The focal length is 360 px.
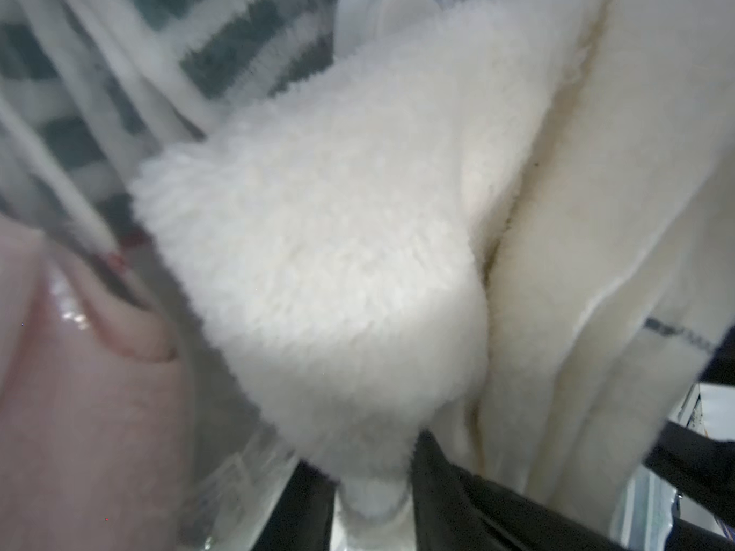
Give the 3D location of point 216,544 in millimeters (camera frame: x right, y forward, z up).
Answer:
(-45, 114, -75)

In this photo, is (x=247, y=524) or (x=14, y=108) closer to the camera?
(x=14, y=108)

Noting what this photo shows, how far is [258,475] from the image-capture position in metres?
0.12

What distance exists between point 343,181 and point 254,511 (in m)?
0.11

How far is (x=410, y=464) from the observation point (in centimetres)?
9.1

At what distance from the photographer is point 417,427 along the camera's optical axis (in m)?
0.09

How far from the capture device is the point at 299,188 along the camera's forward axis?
0.06 meters

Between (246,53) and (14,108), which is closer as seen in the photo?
(14,108)

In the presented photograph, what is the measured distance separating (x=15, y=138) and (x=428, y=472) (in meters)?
0.11

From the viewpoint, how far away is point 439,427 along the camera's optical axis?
0.343 feet

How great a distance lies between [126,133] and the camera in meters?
0.09

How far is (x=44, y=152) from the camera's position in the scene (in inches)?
3.08

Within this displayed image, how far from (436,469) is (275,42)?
0.398 feet

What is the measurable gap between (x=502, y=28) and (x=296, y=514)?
0.334 ft

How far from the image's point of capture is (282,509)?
2.80 inches

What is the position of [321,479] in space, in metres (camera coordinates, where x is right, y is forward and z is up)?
(-0.010, 0.079, -0.040)
